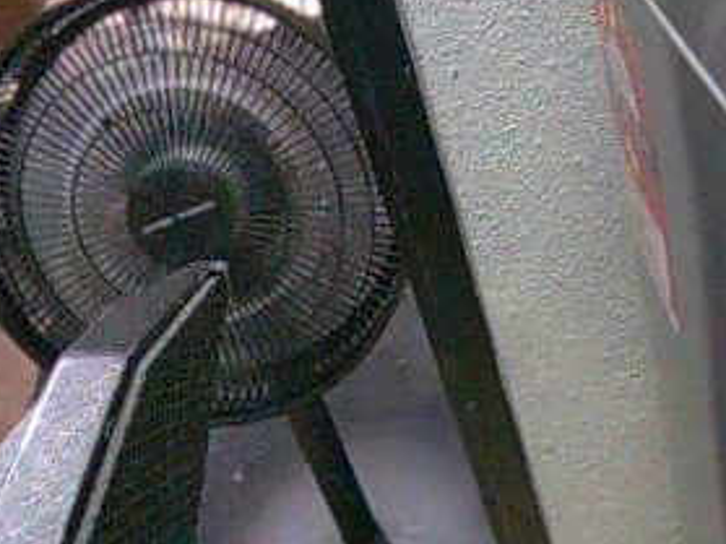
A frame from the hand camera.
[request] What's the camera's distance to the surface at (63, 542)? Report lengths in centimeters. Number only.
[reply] 7.5
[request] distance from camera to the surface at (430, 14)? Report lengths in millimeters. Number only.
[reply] 500
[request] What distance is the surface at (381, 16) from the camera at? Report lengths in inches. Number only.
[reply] 19.7
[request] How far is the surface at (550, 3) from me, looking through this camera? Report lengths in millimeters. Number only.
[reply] 504
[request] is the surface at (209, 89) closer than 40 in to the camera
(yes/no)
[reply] yes
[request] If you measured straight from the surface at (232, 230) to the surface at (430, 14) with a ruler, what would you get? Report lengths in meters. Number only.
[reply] 0.327
